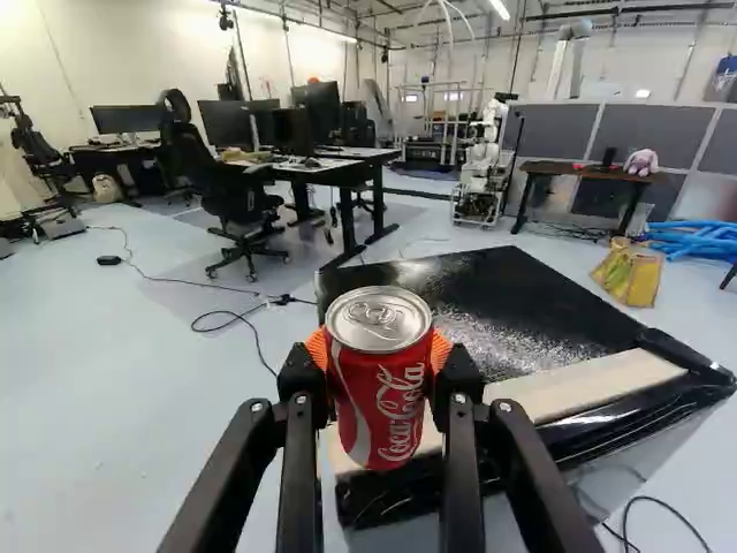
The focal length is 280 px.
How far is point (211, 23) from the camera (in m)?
4.504
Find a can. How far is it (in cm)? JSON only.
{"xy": [377, 331], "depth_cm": 12.9}
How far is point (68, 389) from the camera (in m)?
1.231
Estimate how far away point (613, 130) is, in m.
2.576
